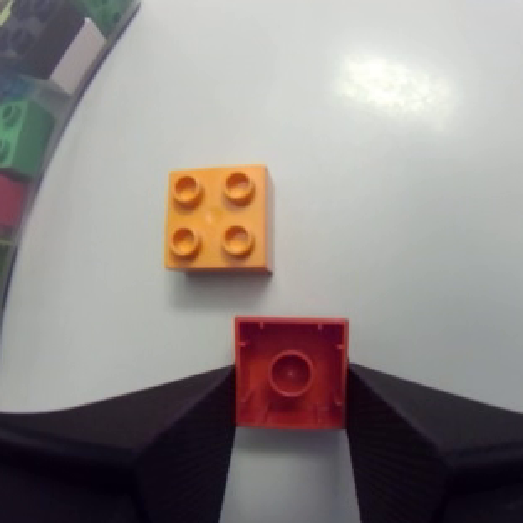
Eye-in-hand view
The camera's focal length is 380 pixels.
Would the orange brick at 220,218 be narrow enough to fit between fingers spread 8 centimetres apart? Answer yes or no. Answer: yes
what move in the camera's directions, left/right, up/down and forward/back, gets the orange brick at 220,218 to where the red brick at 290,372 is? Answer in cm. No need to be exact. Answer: 2 centimetres to the right, 4 centimetres down, 0 centimetres back
